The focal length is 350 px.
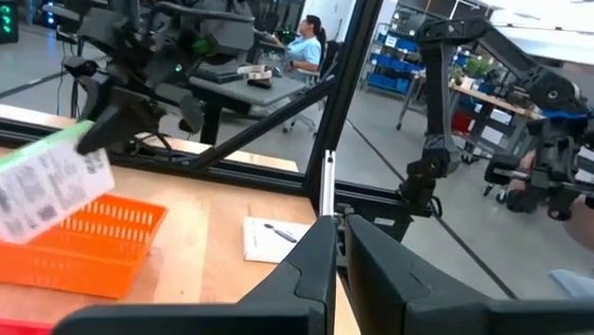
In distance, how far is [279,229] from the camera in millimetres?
543

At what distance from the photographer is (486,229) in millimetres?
3021

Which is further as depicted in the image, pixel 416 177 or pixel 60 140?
pixel 416 177

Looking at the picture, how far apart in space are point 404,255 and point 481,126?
510.9cm

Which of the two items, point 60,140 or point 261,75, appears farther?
point 261,75

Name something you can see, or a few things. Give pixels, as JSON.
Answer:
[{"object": "seated person", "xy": [305, 43]}]

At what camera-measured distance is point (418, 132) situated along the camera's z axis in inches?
204.38

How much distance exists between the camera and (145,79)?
372 mm

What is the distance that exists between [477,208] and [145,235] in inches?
144.70

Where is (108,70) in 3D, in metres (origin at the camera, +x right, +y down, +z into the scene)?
(-0.203, -0.104, 0.374)

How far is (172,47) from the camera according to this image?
15.19 inches

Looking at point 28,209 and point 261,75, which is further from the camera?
point 261,75

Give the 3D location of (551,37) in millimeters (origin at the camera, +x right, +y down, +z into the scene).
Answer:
(3398, -1727, 4451)

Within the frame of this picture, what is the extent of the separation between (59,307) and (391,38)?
5.448 meters

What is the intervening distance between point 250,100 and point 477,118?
4.344 m

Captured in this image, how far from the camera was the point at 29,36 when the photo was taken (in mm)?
4593

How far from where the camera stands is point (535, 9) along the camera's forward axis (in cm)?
446.2

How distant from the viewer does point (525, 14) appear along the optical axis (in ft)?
14.858
